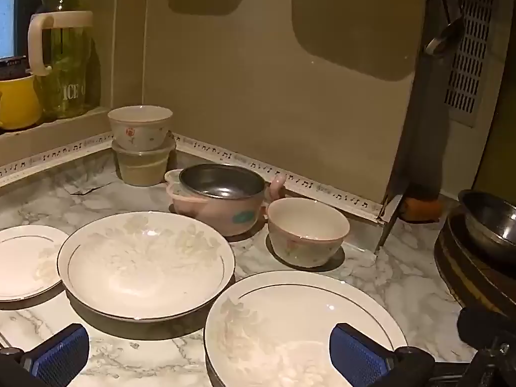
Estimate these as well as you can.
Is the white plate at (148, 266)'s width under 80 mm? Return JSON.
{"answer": false}

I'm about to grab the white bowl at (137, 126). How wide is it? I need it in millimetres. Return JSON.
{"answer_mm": 98}

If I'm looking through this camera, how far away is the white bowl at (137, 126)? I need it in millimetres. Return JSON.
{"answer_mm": 579}

